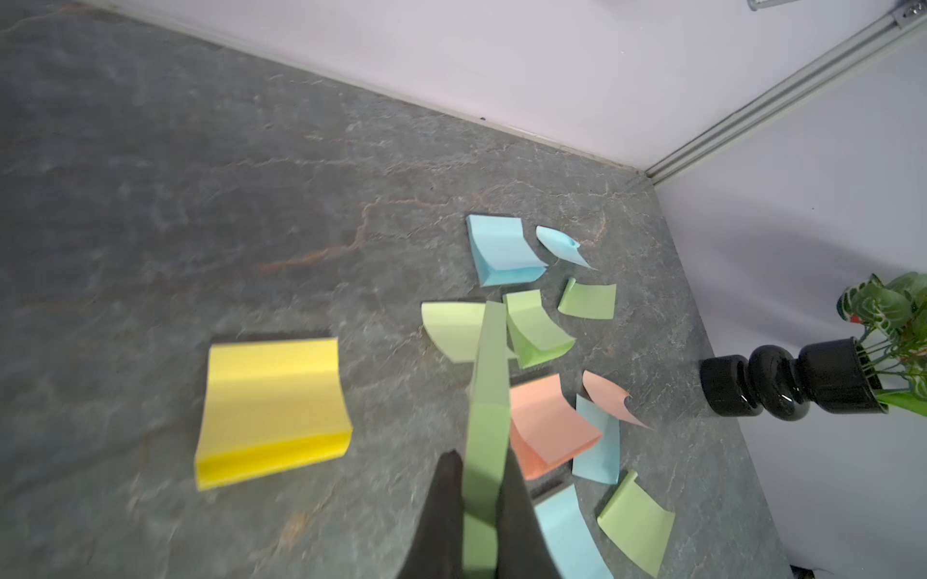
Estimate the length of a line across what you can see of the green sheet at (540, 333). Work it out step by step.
Actual size ≈ 7.7 cm
Opposite edges: (527, 291), (549, 360)
Size in the image = √((549 - 527)² + (360 - 291)²) = 72 px
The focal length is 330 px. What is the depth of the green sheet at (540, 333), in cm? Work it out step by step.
Distance from the camera = focal length · actual size / size in the image = 330 · 7.7 / 72 = 35.3 cm
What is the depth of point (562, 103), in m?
0.462
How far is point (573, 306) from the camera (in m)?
0.406
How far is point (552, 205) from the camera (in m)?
0.460
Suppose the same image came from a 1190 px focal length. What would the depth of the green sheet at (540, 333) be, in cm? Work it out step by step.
Distance from the camera = focal length · actual size / size in the image = 1190 · 7.7 / 72 = 127.3 cm
